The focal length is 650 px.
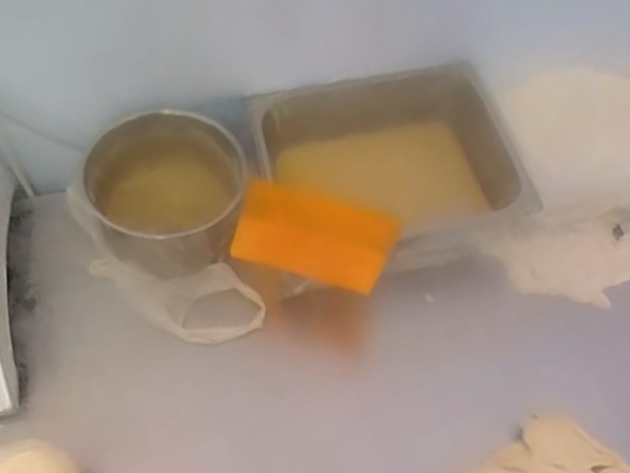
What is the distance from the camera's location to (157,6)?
2.782 ft

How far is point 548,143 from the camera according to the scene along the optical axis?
3.033ft

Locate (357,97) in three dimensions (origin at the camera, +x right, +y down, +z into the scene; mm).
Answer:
(61, -197, 928)

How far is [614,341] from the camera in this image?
0.814 m

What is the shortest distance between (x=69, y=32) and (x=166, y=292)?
0.347m

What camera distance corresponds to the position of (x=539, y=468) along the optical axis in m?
0.679

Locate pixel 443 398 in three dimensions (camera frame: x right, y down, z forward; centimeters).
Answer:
(17.0, 21.5, 86.5)

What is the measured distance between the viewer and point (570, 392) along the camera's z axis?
817 millimetres

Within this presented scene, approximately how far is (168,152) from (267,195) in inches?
7.31

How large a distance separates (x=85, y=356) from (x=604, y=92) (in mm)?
813

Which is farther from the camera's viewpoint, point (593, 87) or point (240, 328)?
point (593, 87)

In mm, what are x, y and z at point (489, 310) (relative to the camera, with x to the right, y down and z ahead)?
(231, 99, 866)

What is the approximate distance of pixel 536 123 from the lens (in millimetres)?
928

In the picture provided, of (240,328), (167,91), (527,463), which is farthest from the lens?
(167,91)

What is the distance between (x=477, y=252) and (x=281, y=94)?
1.119 ft

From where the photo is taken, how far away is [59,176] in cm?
93.6

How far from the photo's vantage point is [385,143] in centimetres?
96.0

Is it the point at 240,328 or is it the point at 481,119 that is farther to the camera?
the point at 481,119

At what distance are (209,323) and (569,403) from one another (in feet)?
1.513

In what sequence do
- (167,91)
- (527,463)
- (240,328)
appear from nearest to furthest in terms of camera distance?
(527,463) < (240,328) < (167,91)

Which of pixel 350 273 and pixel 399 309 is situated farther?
pixel 399 309

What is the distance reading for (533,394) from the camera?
831 millimetres

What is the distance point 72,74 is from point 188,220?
0.238 meters
